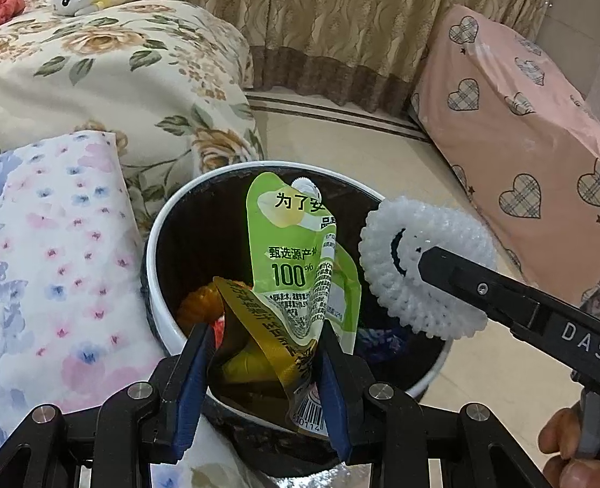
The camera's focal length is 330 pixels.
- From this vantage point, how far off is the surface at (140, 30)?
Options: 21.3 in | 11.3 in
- 21.3 in
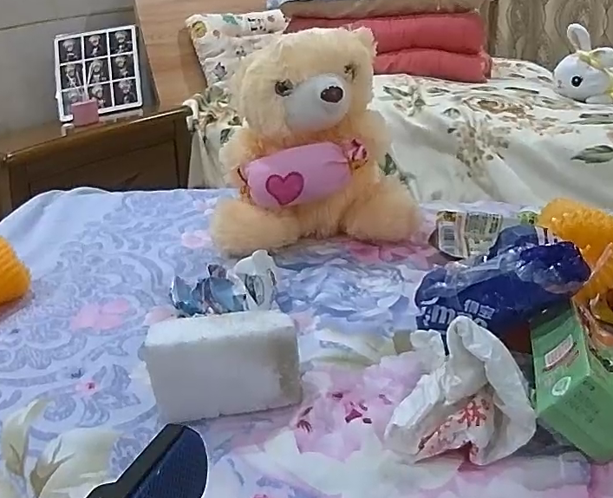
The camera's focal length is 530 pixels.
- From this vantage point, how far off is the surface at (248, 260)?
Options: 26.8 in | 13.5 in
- 13.5 in
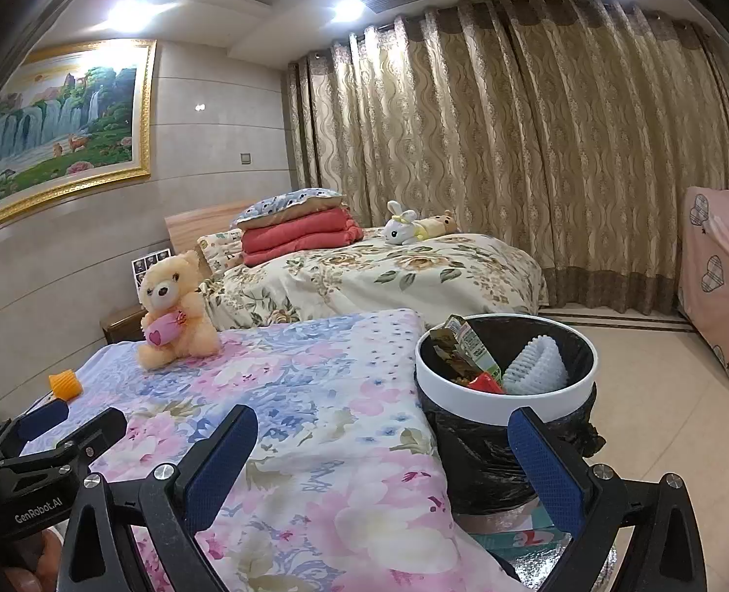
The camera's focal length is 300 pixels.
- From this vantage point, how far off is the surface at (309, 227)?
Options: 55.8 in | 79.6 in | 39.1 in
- 55.8 in
